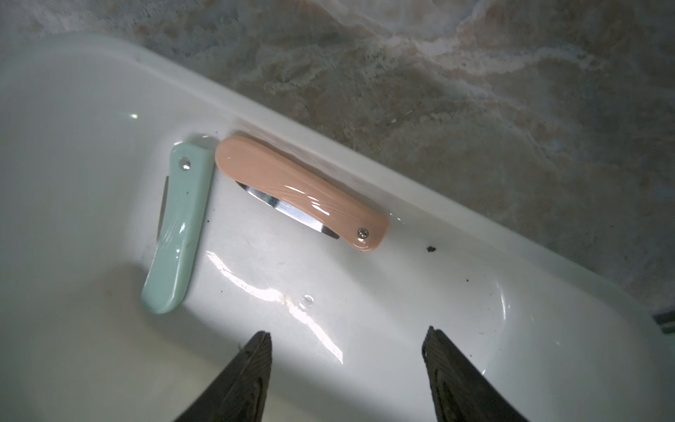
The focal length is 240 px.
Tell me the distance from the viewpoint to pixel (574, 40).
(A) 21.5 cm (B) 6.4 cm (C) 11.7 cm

C

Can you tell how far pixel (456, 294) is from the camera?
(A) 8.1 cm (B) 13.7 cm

B

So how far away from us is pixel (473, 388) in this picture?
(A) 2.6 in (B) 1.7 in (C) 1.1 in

A

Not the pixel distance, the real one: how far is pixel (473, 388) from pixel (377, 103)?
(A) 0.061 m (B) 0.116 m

B

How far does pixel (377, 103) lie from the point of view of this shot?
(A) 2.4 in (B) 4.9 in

B

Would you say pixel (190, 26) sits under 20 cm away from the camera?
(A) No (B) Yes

B

